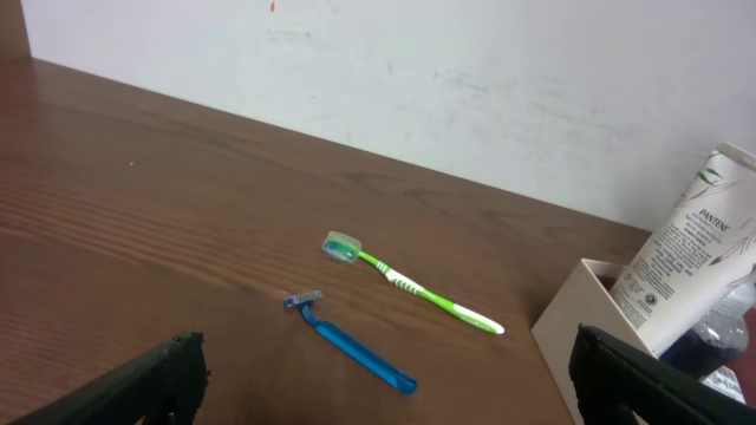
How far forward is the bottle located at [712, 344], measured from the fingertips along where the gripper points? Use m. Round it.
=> 0.12 metres ahead.
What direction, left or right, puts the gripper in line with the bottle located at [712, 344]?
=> Should be right.
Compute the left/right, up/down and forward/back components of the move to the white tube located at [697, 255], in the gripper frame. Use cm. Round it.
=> Using the gripper's own axes, the move from the fingertips to the white tube located at [697, 255] is 20 centimetres right, 6 centimetres down and 13 centimetres forward.
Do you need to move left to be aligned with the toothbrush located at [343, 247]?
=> yep
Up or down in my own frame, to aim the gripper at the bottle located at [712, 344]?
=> To aim directly at the bottle located at [712, 344], the end effector must shift, in its own frame, down.
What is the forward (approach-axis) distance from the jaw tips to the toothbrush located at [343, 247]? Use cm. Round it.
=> Around 25 centimetres to go.
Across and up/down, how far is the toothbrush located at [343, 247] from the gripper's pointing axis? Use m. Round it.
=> It's 0.04 metres left and 0.12 metres down in the gripper's frame.
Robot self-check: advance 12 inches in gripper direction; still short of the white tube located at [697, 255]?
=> nope
